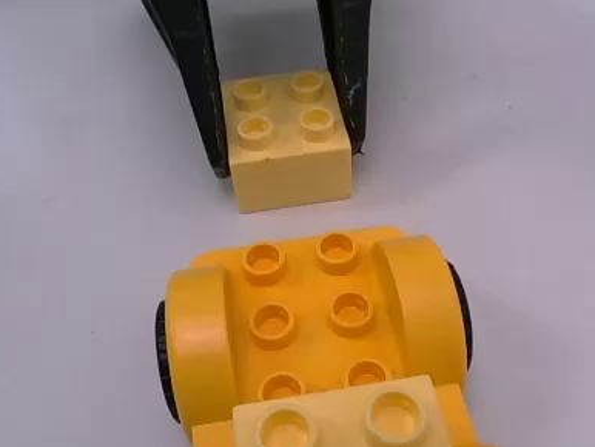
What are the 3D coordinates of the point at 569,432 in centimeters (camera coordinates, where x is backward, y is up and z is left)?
(-12.5, -4.5, -5.9)

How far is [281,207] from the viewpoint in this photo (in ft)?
0.57

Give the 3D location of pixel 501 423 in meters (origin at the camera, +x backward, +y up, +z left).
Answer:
(-0.127, -0.043, -0.045)

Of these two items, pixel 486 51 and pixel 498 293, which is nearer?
pixel 498 293

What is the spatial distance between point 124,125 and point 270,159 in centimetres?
6.7

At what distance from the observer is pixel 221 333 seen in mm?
111

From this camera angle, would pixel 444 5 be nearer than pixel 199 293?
No

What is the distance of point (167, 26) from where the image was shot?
15.3cm

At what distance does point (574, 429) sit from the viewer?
125 mm

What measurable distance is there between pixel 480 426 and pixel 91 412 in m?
0.09

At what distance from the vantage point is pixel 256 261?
13.4 cm

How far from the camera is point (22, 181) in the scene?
18.7 cm

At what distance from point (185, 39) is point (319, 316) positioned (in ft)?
0.26

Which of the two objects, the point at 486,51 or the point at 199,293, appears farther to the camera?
the point at 486,51

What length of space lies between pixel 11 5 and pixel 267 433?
23.6cm

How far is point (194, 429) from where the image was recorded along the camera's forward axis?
0.11 metres

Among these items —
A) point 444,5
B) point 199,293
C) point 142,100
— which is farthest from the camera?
point 444,5

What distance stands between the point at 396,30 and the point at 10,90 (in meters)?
0.14

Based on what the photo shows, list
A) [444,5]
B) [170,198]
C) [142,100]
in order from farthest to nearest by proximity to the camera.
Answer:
[444,5]
[142,100]
[170,198]

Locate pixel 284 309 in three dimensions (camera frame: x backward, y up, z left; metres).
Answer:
(-0.121, -0.017, 0.003)

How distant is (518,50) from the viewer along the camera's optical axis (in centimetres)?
21.8

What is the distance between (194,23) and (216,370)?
88 mm

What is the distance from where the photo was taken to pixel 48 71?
0.23 meters
